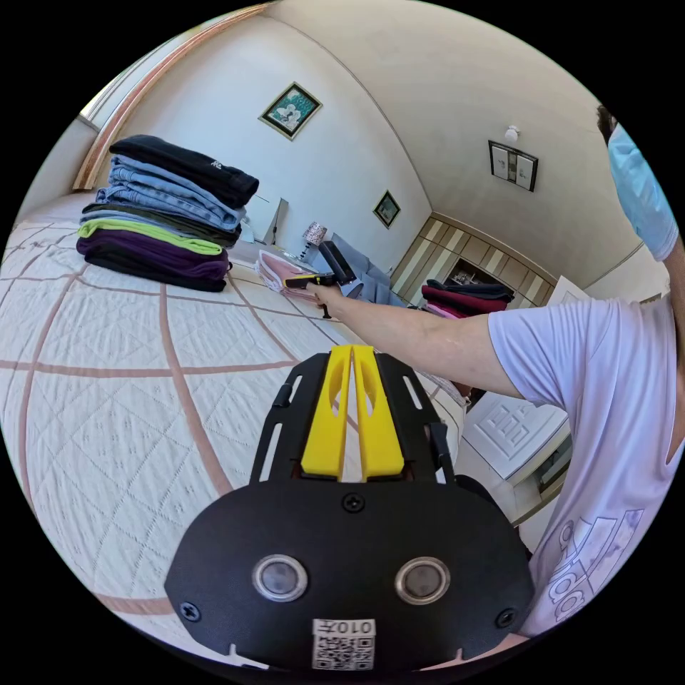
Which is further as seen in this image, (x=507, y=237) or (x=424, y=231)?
(x=424, y=231)

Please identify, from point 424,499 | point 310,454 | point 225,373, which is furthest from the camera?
point 225,373

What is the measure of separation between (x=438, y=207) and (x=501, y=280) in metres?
1.80

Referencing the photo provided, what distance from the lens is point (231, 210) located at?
0.30m

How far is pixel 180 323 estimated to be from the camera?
0.744 feet

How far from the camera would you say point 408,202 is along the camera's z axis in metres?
2.77

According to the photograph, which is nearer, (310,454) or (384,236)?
(310,454)

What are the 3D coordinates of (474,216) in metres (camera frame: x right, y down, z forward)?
(2.250, -2.294, 2.554)

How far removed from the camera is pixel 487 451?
172.4 cm

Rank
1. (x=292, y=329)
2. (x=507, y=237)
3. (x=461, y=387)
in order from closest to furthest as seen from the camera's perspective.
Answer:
(x=292, y=329) < (x=461, y=387) < (x=507, y=237)

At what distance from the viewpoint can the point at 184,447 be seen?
4.49 inches

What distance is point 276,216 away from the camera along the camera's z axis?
69.08 inches

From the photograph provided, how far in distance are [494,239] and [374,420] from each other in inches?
170.67

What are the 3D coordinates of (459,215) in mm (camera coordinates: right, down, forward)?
(2129, -2483, 2860)

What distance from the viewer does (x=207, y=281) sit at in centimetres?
35.4

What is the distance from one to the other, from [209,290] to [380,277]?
3.23 meters

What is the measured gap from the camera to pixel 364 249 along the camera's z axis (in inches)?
115.24

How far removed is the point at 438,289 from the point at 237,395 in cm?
69.0

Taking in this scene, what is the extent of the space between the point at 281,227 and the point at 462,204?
294.6cm

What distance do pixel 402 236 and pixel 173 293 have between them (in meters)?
3.84

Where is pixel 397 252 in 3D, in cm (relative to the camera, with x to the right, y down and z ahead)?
(99.6, -183.5, 347.5)

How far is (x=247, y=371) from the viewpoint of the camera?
0.23 metres

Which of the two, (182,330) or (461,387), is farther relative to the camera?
(461,387)
